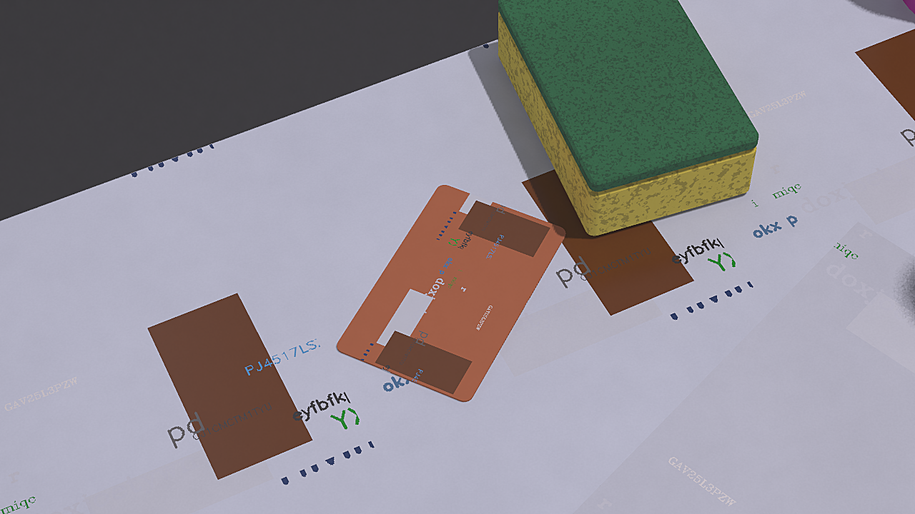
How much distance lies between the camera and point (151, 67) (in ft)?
5.233

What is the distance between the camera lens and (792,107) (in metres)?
0.695

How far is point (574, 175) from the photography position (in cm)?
64.9

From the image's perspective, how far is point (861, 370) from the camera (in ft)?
2.027

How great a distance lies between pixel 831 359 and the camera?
0.621 metres

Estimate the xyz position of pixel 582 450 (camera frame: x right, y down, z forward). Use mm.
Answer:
(43, 67, 600)

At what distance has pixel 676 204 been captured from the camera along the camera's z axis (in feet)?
2.153

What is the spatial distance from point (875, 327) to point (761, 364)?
0.045 m

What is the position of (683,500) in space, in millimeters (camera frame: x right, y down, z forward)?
(76, 82, 587)

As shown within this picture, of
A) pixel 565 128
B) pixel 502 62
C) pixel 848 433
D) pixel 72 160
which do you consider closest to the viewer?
pixel 848 433

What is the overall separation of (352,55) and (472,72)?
904mm

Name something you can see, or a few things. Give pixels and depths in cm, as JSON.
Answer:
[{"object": "sponge", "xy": [626, 107], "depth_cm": 65.2}]

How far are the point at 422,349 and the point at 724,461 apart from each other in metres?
0.114

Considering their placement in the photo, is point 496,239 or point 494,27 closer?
point 496,239

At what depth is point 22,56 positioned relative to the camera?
160.7 cm

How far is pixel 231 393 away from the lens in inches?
24.28

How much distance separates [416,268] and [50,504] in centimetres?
15.7

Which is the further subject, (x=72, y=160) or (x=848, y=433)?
(x=72, y=160)
